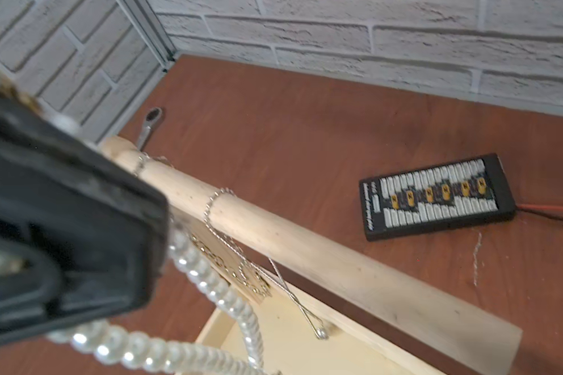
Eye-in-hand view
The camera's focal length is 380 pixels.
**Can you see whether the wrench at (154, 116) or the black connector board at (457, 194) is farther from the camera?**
It's the wrench.

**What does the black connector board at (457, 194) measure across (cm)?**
It's about 6.8 cm across.

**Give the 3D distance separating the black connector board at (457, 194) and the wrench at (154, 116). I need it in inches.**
Looks like 19.6 in.

